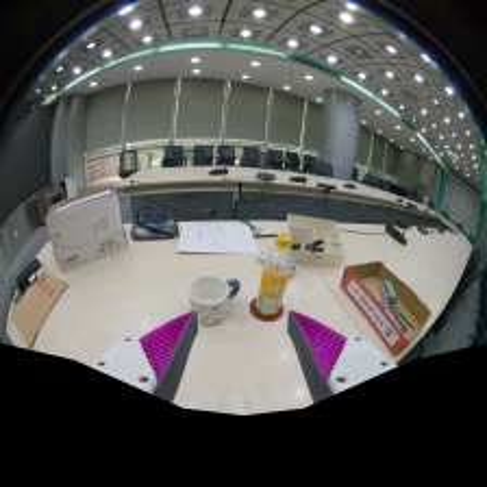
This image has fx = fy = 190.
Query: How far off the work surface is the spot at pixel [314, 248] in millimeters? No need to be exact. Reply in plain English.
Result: Its height is 78 millimetres.
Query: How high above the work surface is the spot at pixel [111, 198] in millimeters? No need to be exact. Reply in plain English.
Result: It's 213 millimetres up.
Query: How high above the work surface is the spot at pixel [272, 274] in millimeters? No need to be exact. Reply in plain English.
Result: Its height is 139 millimetres.
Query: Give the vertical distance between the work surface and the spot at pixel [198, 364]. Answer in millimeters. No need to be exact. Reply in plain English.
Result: It's 0 millimetres up.
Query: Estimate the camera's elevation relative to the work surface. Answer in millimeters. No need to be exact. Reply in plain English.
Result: It's 381 millimetres up.
